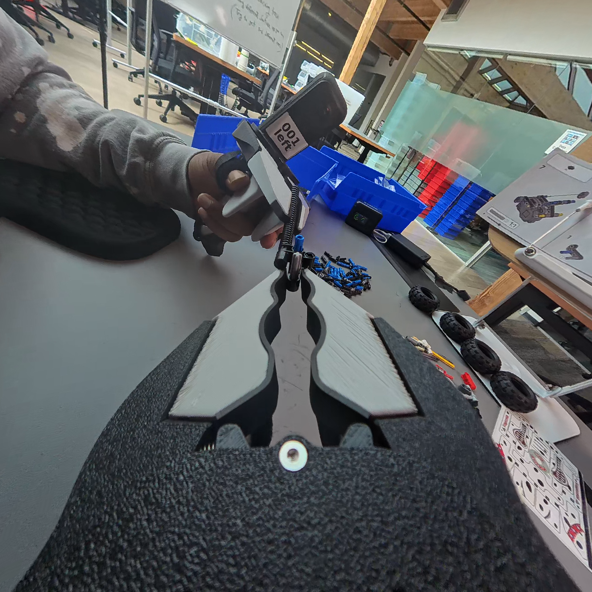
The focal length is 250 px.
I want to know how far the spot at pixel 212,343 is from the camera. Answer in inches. 3.3
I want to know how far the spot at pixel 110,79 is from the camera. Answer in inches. 116.5
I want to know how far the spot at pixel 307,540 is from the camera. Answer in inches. 1.6
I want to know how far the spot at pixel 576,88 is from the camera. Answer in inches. 116.9
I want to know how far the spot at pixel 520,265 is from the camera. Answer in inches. 13.8
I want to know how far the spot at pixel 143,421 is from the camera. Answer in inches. 2.4
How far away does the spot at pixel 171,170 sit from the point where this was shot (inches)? 10.7
